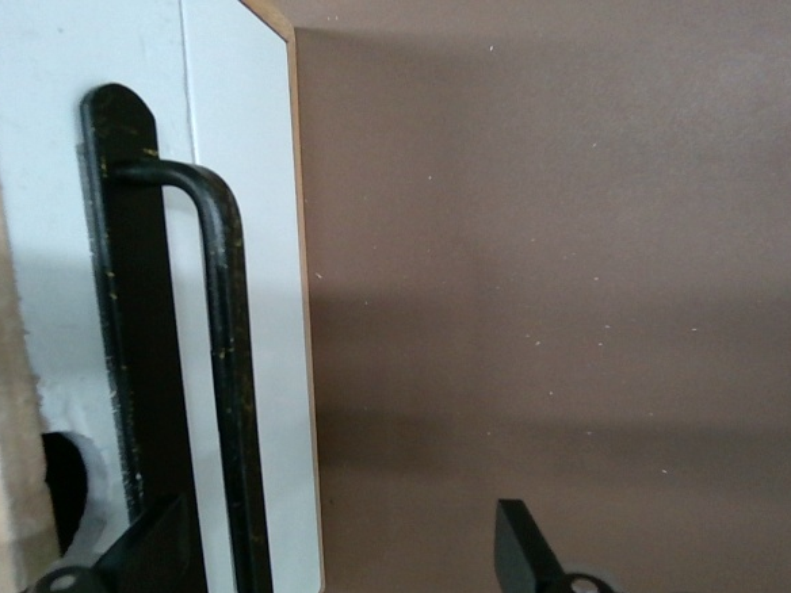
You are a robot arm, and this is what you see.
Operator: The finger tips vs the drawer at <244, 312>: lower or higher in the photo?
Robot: lower
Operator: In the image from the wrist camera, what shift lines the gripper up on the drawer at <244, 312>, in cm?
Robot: 2.8 cm left; 6.8 cm up
